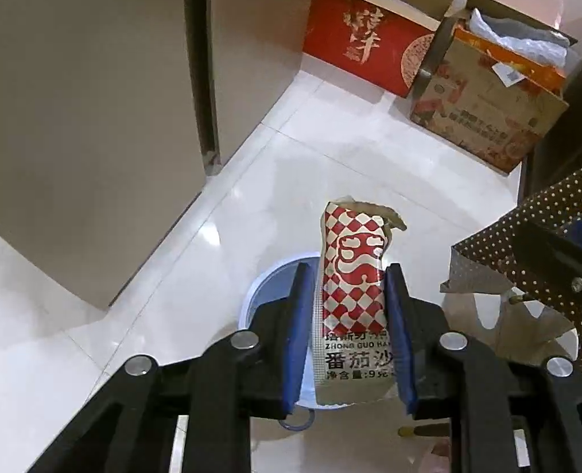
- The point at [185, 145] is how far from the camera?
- roughly 0.678 metres
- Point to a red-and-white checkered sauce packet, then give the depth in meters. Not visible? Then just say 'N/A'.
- [354, 286], 0.121 metres
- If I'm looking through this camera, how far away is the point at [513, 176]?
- roughly 1.003 metres
